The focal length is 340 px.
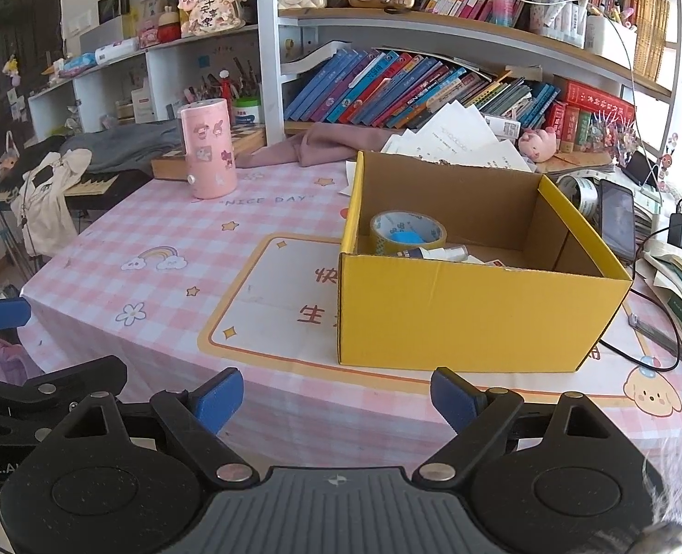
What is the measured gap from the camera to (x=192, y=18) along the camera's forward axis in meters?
0.569

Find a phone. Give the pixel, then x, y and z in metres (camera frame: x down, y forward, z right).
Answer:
(618, 223), at (-0.096, 0.439, 0.468)

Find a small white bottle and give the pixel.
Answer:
(438, 253)

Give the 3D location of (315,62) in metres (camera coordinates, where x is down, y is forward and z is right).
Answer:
(-0.480, 0.661, -0.054)

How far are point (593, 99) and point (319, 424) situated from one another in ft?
2.910

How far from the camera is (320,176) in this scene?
0.615m

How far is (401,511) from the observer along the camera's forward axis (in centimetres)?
4.4

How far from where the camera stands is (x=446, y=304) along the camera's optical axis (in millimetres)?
236

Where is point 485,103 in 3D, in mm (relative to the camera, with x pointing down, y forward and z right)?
(-392, 655, 323)

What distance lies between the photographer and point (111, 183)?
614 mm

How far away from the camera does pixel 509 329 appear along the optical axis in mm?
251

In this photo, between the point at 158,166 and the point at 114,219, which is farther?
the point at 158,166

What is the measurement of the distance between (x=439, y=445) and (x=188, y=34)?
98.3 centimetres

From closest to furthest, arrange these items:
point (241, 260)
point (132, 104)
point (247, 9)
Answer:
point (241, 260) < point (247, 9) < point (132, 104)

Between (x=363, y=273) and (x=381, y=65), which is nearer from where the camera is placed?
(x=363, y=273)

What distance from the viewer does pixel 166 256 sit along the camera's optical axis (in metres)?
0.418

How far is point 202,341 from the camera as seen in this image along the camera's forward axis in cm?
31.0

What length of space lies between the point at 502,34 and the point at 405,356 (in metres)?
0.686

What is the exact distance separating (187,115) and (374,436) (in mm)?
504
